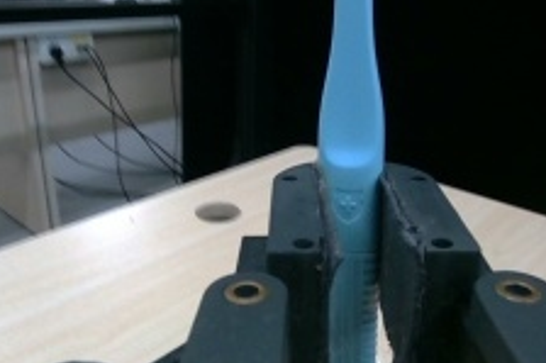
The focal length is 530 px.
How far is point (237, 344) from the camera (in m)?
0.061
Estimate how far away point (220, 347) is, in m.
0.061
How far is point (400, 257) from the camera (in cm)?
8.5
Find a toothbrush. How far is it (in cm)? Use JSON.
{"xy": [349, 123], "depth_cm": 9.5}
